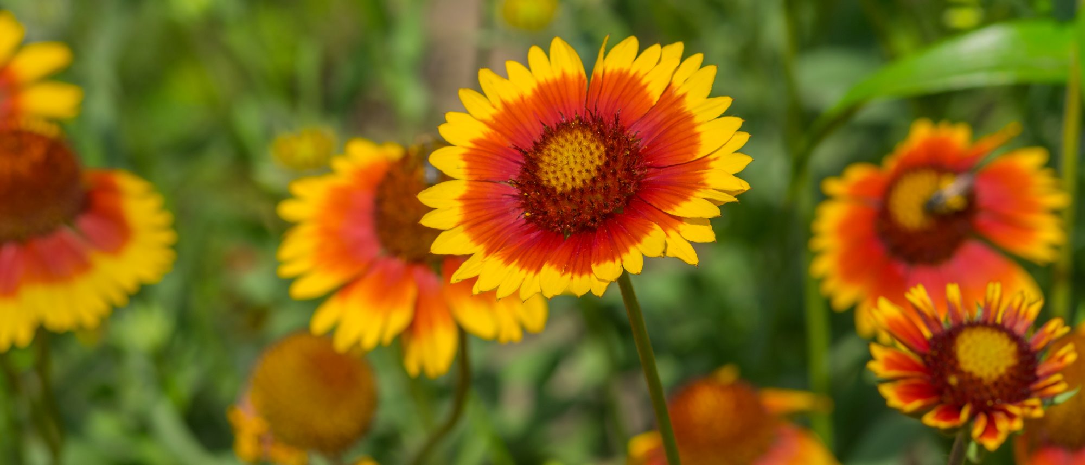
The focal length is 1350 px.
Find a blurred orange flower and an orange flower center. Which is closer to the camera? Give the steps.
Blurred orange flower: at (385, 263), depth ≈ 34.5 cm
Orange flower center: at (578, 175), depth ≈ 27.7 cm
Comparison: 27.7 < 34.5
Answer: orange flower center
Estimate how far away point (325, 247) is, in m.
0.350
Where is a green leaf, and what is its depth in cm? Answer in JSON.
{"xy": [973, 63], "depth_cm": 31.8}
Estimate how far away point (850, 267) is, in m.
0.381
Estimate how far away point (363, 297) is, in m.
0.339
